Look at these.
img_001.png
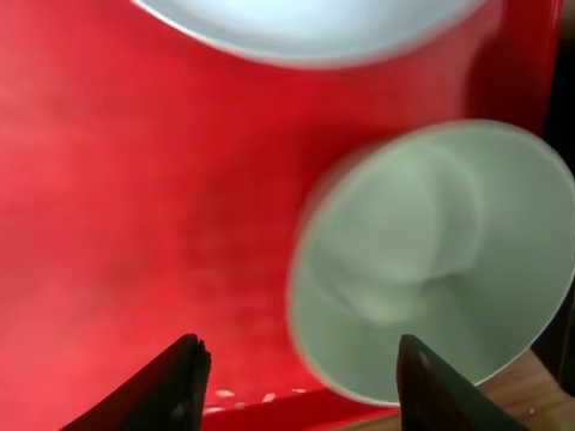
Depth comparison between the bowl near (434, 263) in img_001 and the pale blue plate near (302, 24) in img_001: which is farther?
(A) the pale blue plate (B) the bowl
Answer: (B) the bowl
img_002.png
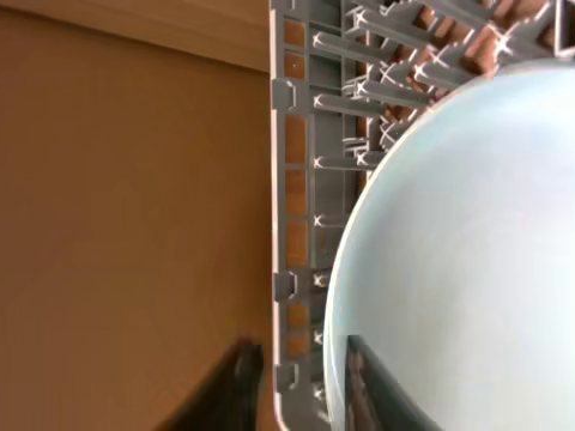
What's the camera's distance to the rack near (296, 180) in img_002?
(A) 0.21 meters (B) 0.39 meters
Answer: (B) 0.39 meters
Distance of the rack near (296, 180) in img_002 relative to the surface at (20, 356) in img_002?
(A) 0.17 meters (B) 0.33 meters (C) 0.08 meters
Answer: (B) 0.33 meters
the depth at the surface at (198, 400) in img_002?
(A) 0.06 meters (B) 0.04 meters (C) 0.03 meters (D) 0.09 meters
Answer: (A) 0.06 meters
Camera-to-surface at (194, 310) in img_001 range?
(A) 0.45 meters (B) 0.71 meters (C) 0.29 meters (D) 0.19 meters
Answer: (D) 0.19 meters
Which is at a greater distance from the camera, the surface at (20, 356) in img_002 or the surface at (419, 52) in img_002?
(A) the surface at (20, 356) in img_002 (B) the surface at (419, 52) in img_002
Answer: (A) the surface at (20, 356) in img_002
